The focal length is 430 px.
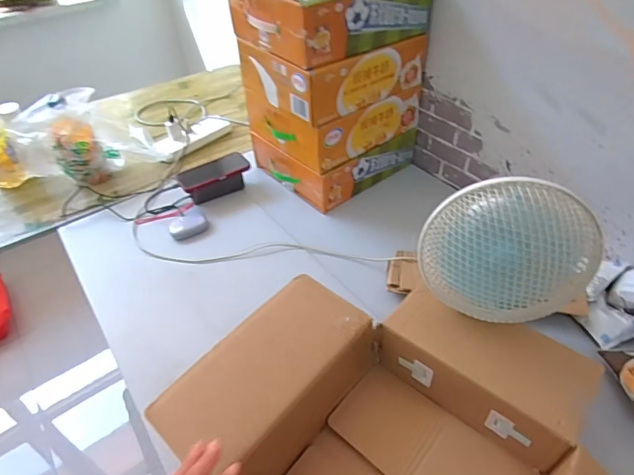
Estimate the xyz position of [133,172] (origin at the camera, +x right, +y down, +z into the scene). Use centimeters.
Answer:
(-48.1, -17.0, 112.7)

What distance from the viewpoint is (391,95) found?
0.92 meters

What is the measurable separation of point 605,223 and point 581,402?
0.39 metres

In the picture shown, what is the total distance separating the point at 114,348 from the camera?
0.73 m

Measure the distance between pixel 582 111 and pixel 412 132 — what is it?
0.38m

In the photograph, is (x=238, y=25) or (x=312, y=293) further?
(x=238, y=25)

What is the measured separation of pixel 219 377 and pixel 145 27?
1853mm

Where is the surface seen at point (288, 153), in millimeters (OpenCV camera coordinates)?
(-63, -185, 947)

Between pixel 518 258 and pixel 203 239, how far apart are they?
2.092 ft

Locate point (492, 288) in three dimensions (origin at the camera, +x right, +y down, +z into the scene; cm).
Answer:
(21.4, 6.2, 52.6)

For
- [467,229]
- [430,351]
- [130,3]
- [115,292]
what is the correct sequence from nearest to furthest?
[467,229]
[430,351]
[115,292]
[130,3]

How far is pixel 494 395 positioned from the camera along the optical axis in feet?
1.75

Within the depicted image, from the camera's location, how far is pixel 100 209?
3.263 feet

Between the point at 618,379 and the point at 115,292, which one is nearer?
the point at 618,379

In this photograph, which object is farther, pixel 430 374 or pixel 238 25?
pixel 238 25

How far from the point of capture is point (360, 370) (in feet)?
2.13

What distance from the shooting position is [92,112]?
1.09 metres

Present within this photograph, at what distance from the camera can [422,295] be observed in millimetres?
642

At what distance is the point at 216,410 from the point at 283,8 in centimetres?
64.4

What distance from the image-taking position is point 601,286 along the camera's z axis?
72.8cm

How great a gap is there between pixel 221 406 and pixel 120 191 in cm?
75.7

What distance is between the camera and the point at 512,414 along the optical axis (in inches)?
20.70

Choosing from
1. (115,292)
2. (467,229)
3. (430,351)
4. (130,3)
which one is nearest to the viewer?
(467,229)
